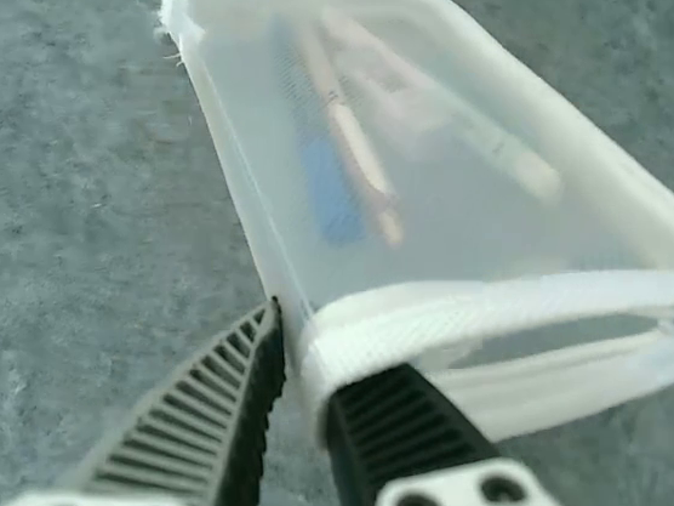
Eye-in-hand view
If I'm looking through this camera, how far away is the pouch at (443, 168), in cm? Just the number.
20.0
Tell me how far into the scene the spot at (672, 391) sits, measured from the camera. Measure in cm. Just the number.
25.2
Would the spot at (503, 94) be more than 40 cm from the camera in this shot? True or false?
False.
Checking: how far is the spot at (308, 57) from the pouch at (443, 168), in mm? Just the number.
65
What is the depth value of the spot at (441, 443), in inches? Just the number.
2.8
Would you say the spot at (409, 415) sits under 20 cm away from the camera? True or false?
True.
